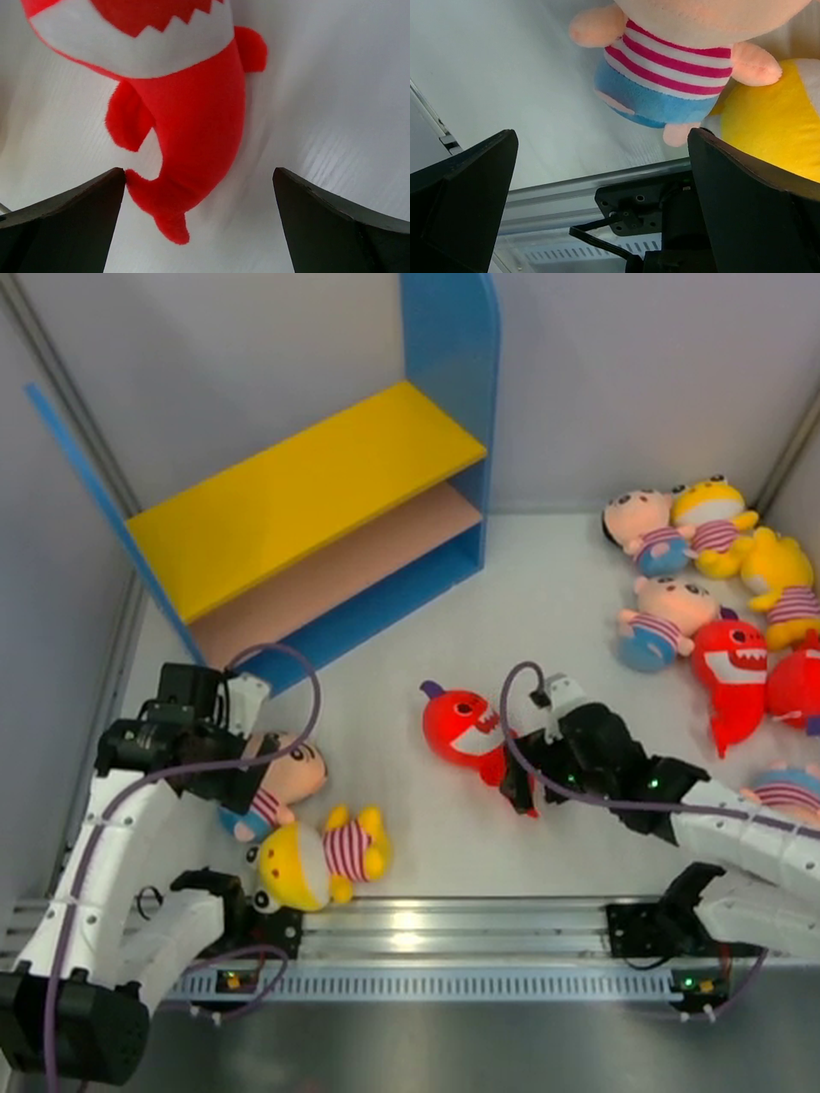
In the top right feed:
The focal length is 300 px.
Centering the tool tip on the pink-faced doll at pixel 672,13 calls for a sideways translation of 32 millimetres right.
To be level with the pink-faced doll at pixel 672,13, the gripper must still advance 38 millimetres.
